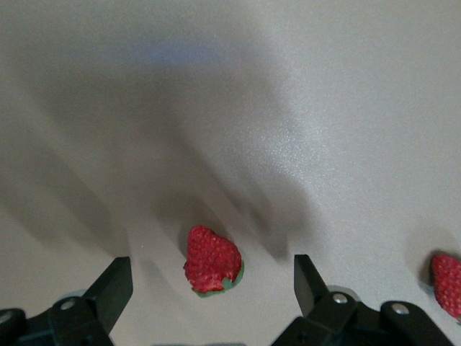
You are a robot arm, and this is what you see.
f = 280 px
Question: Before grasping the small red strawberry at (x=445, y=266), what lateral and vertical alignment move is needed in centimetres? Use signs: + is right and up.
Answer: (13.0, 0.9)

